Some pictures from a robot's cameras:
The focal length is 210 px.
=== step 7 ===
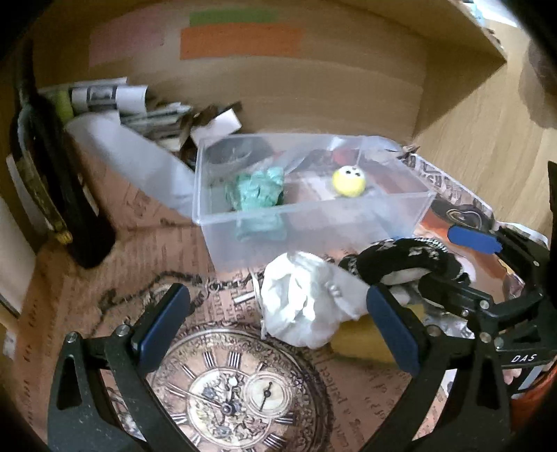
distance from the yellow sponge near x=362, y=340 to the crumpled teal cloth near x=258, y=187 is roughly 184 mm
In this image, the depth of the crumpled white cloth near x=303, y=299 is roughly 114 mm.
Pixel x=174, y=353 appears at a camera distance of 130 mm.
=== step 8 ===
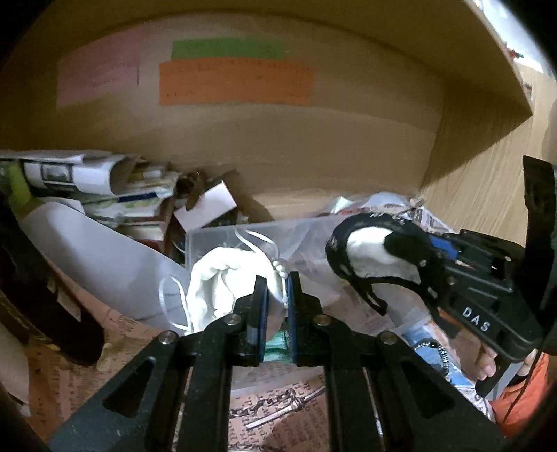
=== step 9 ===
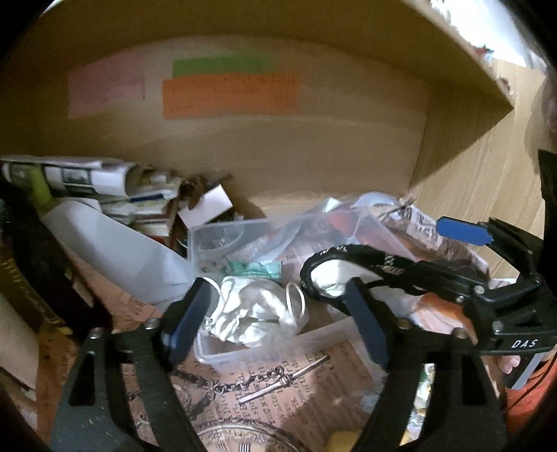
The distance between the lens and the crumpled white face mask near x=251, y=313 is 165 mm.
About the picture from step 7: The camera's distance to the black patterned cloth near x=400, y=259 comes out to 124 mm.
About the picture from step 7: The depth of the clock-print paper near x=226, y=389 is 114 mm.
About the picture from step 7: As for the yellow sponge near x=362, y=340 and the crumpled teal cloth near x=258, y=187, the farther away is the crumpled teal cloth.
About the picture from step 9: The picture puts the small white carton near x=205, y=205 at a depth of 276 mm.
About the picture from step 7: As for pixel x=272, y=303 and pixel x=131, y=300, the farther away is pixel x=131, y=300.
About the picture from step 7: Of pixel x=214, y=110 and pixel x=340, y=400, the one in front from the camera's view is pixel x=340, y=400.
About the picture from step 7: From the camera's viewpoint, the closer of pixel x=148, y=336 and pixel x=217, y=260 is pixel x=148, y=336.
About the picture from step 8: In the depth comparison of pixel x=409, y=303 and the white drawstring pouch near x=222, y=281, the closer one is the white drawstring pouch near x=222, y=281.
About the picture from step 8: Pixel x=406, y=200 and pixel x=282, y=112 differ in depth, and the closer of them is pixel x=282, y=112.
